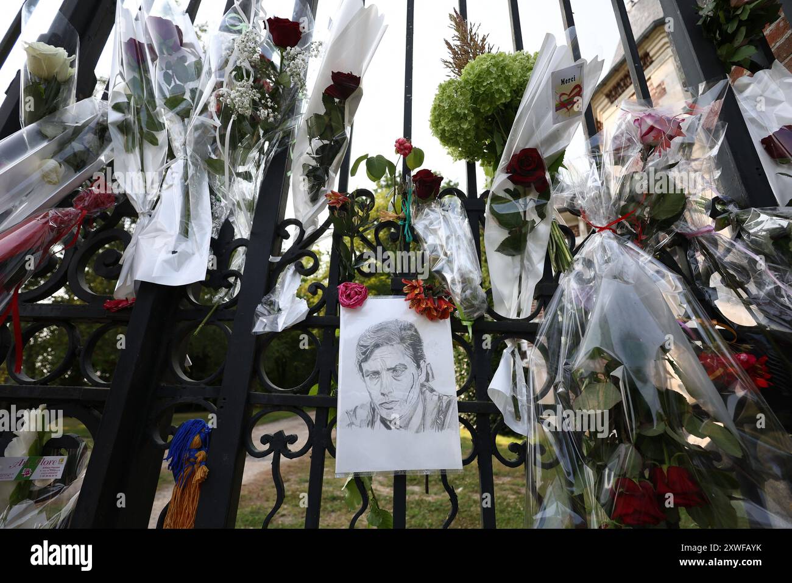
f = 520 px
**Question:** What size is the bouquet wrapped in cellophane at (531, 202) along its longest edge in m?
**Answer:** 0.678

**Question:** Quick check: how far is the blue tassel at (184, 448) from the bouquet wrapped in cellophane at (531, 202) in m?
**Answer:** 0.678

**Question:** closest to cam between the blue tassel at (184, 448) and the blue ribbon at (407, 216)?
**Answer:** blue tassel

